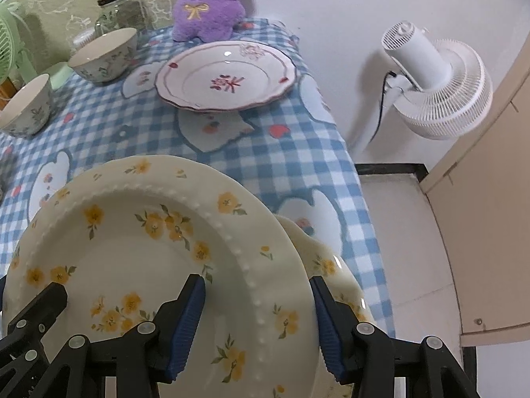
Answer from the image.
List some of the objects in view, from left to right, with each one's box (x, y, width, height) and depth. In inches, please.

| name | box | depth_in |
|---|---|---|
| floral ceramic bowl | [68, 28, 69, 55] | 9.5 |
| white plate with red pattern | [155, 40, 141, 72] | 11.5 |

